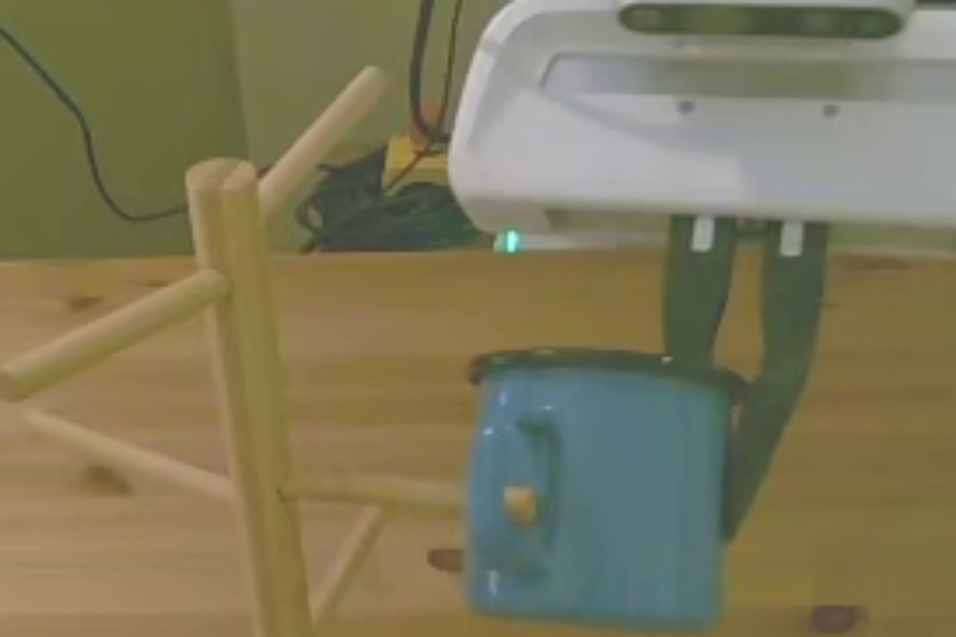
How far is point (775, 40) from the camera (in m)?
0.447
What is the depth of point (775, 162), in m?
0.434
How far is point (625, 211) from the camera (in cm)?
47.4
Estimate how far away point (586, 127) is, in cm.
45.4
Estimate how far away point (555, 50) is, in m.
0.469
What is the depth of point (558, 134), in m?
0.456
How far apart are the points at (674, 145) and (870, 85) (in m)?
0.064
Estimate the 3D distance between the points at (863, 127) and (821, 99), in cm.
1.6
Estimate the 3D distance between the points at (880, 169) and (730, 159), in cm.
4.6
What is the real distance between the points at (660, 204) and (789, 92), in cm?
5.5
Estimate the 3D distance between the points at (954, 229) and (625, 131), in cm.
11.0
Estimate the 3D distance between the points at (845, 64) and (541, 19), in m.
0.100
